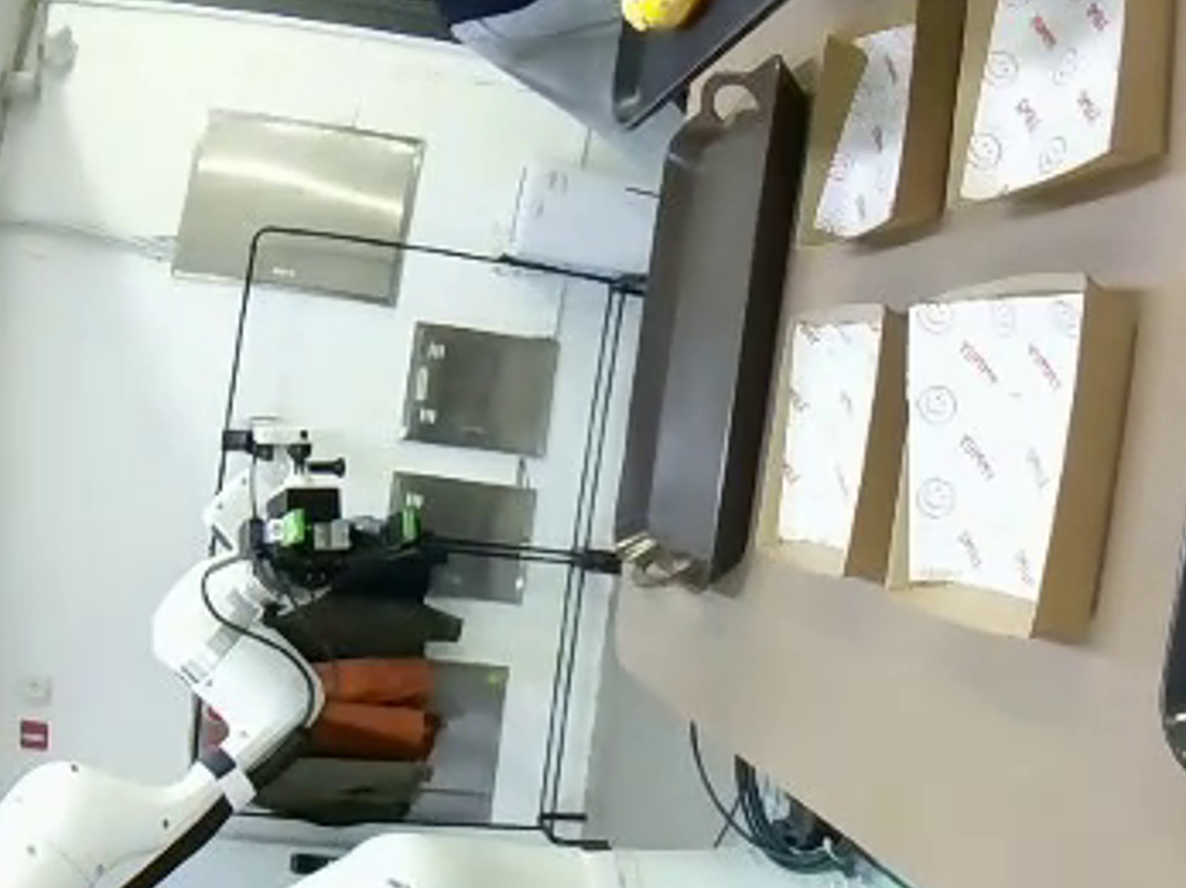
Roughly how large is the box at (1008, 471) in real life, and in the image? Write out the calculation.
Actual span ≈ 15.3 cm
Edge pixels: (994, 635), (1026, 277)
Span in the image = √((1026 - 994)² + (635 - 277)²) = 359 px
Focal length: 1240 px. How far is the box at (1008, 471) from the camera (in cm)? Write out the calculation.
Depth = focal length · actual span / span in the image = 1240 · 15.3 / 359 = 52.8 cm
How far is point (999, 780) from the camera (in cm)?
53.6
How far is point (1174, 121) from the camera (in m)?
0.450
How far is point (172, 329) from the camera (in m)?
3.950
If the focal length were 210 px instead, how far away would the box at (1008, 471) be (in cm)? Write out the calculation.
Depth = focal length · actual span / span in the image = 210 · 15.3 / 359 = 8.9 cm
